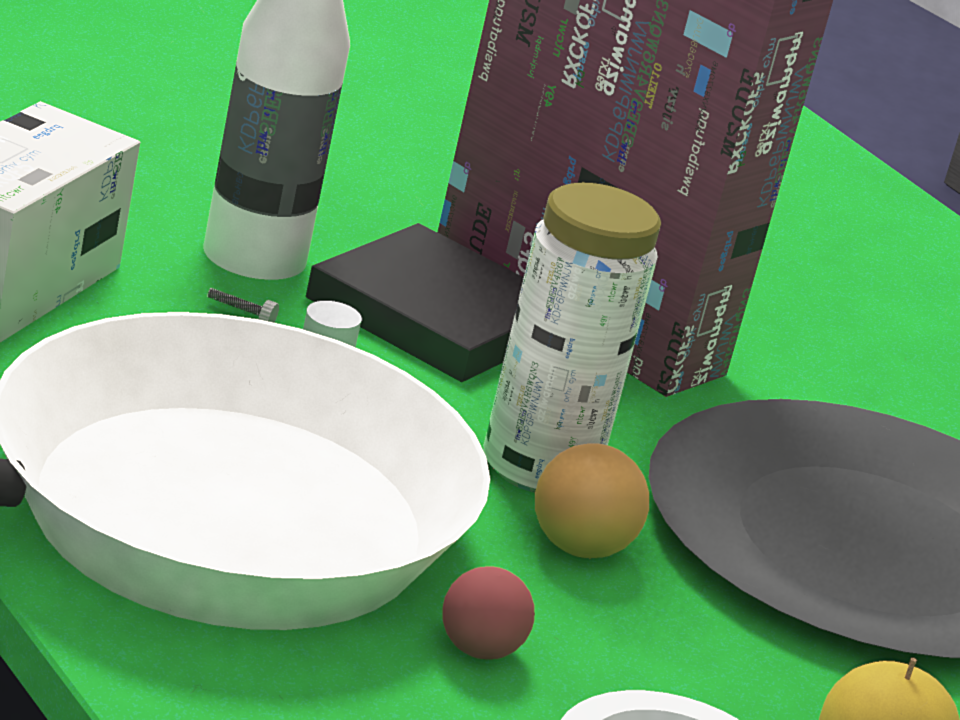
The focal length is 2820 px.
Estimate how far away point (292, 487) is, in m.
1.399
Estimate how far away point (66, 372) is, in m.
1.400
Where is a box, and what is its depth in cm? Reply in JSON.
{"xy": [426, 298], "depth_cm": 156.9}
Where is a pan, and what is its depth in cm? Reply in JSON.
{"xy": [235, 467], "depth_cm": 140.4}
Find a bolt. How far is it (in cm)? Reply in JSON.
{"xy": [239, 303], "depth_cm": 154.7}
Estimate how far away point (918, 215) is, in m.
1.870
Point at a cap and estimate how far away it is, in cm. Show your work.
Position in the image: (333, 321)
Endpoints: (307, 311), (358, 328)
Apparent span = √((358 − 307)² + (328 − 311)²) = 54 px
Actual span ≈ 3.0 cm
Depth = focal length × actual span / apparent span = 2820 × 3.0 / 54 = 156.7 cm
